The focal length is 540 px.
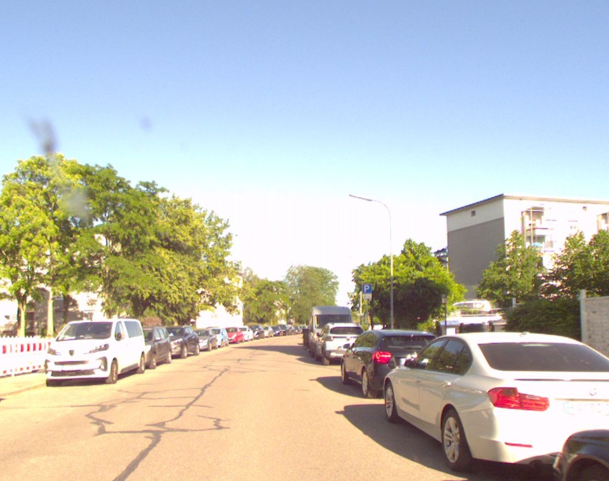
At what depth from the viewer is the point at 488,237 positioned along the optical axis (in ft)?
236

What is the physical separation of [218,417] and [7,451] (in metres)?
3.34

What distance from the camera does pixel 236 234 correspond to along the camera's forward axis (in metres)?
69.7

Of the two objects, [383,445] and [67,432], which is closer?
[383,445]

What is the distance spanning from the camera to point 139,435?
22.3ft

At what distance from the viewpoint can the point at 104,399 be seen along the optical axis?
422 inches

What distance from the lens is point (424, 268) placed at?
34.6m

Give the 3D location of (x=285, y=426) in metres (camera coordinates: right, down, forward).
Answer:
(-0.30, 2.68, 7.65)

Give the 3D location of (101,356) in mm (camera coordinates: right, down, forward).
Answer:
(-5541, 3066, 13743)

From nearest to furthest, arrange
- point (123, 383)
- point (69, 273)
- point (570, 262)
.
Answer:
1. point (123, 383)
2. point (69, 273)
3. point (570, 262)

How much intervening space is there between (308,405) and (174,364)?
12675 millimetres

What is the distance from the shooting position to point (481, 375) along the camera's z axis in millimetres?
5380

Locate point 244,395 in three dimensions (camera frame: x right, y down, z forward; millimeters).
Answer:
(-1321, 3257, 11152)

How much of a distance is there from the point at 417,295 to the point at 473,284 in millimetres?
32649

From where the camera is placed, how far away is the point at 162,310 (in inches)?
2122

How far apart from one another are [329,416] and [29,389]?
9.04 metres

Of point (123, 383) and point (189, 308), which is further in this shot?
point (189, 308)

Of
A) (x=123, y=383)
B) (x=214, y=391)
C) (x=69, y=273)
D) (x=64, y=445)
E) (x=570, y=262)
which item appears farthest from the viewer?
(x=570, y=262)

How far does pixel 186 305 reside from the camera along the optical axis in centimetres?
5880

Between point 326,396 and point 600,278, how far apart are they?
4928 cm

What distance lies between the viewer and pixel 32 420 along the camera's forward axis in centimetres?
829

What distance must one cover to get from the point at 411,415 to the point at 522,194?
6792 cm
